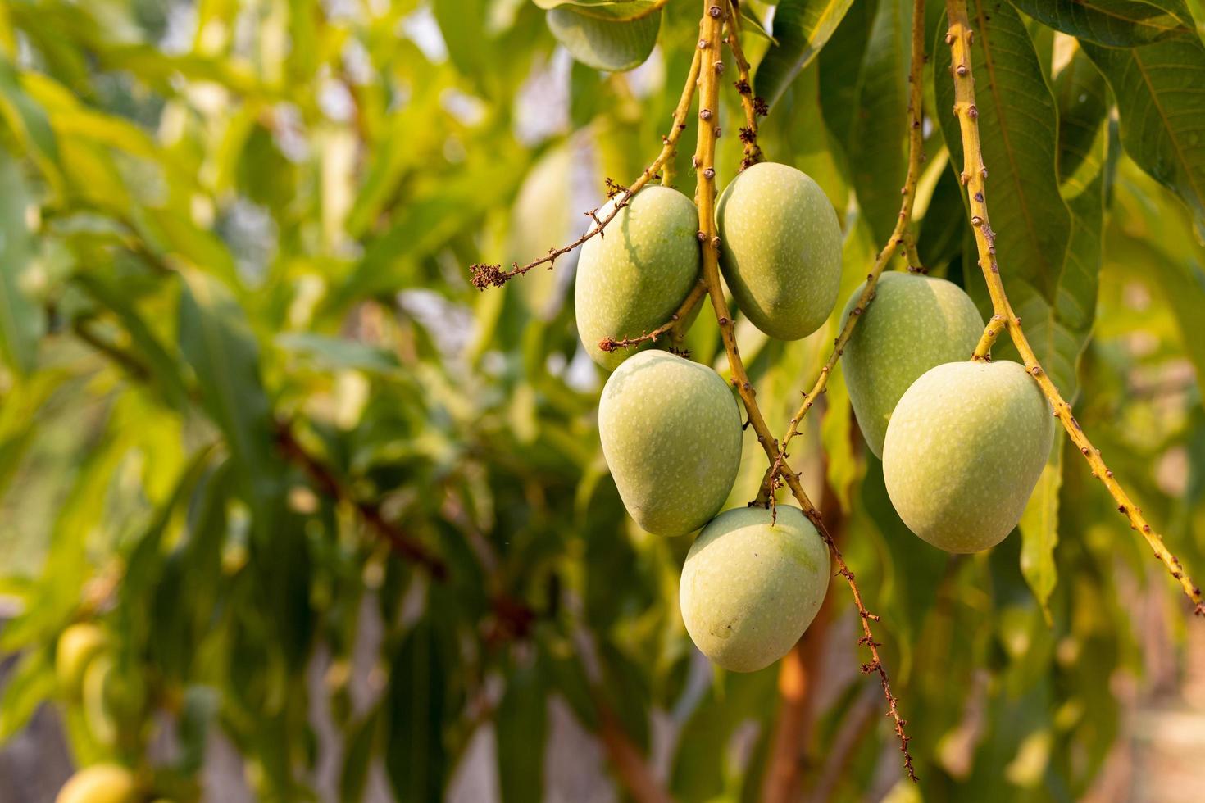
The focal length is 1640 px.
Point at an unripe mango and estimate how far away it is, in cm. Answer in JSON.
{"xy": [966, 451], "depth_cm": 65.9}
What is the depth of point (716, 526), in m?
0.703
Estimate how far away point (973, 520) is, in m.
0.667
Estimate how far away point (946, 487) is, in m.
0.667
